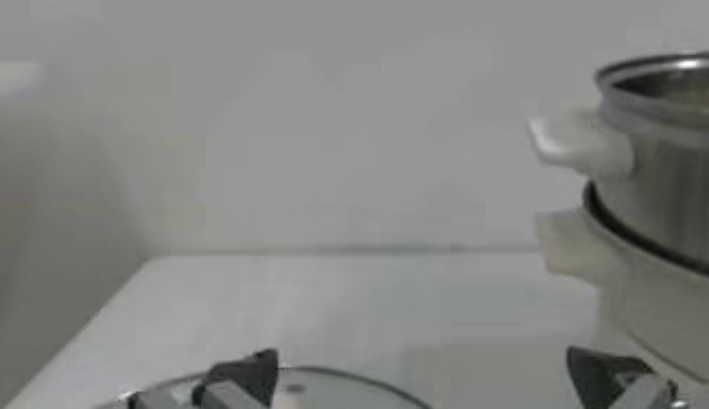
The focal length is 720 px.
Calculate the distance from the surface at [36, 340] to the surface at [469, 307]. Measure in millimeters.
about 519 mm
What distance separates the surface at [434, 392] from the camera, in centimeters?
about 50.5 cm
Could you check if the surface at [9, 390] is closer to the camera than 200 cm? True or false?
true
